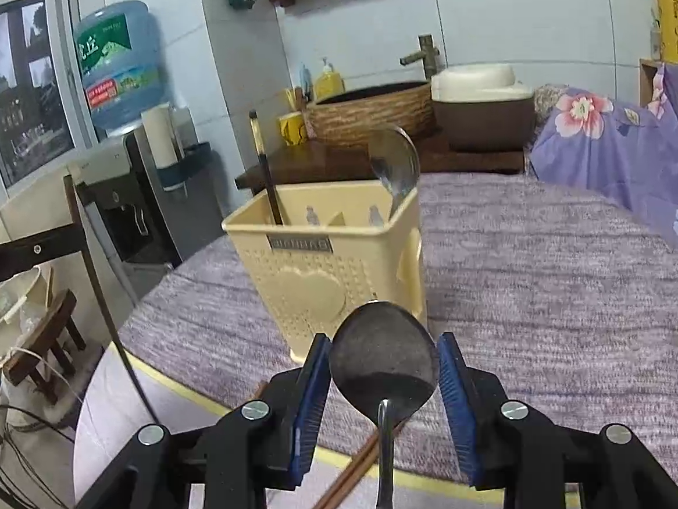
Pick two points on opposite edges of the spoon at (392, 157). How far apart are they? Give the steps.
Real span ≈ 5.1 cm
Endpoints: (382, 125), (406, 196)
Span in pixels = √((406 − 382)² + (196 − 125)²) = 75 px
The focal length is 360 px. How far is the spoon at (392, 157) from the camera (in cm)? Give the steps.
Depth = focal length × real span ÷ span in pixels = 360 × 5.1 ÷ 75 = 24.5 cm
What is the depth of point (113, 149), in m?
0.750
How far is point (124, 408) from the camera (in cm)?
29.7
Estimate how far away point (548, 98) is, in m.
0.827
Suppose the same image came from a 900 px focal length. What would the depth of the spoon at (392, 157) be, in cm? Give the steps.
Depth = focal length × real span ÷ span in pixels = 900 × 5.1 ÷ 75 = 61.2 cm
